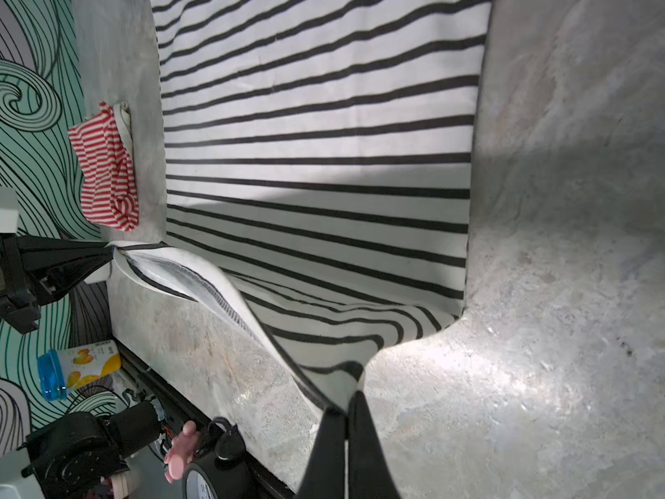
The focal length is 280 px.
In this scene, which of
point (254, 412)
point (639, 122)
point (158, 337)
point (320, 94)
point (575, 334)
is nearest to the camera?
point (639, 122)

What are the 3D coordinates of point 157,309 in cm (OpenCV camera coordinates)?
(-28.3, 9.1, 46.9)

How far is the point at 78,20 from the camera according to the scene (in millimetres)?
544

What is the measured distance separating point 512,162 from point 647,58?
57 millimetres

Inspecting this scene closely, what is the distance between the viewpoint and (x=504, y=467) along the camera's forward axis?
0.524 feet

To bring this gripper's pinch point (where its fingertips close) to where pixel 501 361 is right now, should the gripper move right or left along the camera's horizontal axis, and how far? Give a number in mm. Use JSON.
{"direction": "right", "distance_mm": 92}

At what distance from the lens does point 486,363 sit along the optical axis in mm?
159

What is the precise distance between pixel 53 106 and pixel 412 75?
0.77m

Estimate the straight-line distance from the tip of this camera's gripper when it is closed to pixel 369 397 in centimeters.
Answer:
13.6

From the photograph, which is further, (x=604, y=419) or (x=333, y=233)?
(x=333, y=233)

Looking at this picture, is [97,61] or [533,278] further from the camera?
[97,61]

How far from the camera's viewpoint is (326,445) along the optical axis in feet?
0.23

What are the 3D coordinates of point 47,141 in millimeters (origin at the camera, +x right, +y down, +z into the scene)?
(-577, -205, 592)

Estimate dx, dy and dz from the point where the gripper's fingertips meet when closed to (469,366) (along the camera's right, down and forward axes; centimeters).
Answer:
(7.9, 1.6, 7.0)

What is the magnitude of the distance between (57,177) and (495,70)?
80.6 cm

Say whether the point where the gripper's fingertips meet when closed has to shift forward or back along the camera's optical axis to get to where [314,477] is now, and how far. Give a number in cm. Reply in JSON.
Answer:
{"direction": "back", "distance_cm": 3.2}

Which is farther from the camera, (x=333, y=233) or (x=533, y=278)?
(x=333, y=233)

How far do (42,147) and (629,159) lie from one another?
0.87 metres

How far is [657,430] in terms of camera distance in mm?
117

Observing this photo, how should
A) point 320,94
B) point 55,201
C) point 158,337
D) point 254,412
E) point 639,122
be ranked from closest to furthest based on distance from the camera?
point 639,122 < point 320,94 < point 254,412 < point 158,337 < point 55,201

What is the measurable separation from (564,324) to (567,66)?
0.11m

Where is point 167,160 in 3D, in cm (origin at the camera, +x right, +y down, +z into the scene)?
(-21.8, -11.1, 38.2)

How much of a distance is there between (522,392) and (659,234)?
94mm

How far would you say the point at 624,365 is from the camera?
0.12 meters

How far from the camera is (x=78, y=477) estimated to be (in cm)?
38.2

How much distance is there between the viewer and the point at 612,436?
127 millimetres

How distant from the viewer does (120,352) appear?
2.056ft
